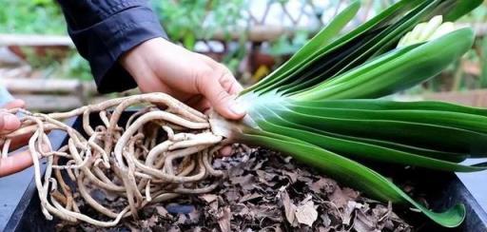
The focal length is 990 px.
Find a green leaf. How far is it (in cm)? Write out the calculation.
Position in the image: (395, 70)
Endpoints: (294, 97), (473, 42)
Apparent span = √((473 − 294)² + (97 − 42)²) = 187 px
Actual span ≈ 26.3 cm
Distance from the camera = focal length × actual span / apparent span = 990 × 26.3 / 187 = 139.2 cm
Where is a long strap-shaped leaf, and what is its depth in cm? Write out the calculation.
Position in the image: (351, 173)
Endpoints: (248, 131), (461, 221)
Apparent span = √((461 − 248)² + (221 − 131)²) = 231 px
Actual span ≈ 32.6 cm
Distance from the camera = focal length × actual span / apparent span = 990 × 32.6 / 231 = 139.7 cm
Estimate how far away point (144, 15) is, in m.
1.68
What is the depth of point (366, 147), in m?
1.41
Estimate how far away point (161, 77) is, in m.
1.63
